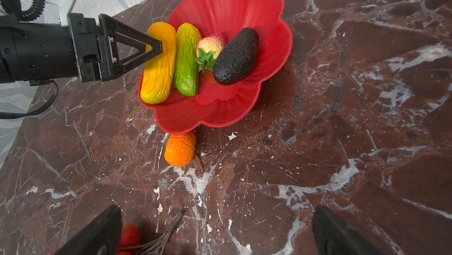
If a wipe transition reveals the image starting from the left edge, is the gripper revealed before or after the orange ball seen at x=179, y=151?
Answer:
after
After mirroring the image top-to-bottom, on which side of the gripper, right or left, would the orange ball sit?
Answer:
left
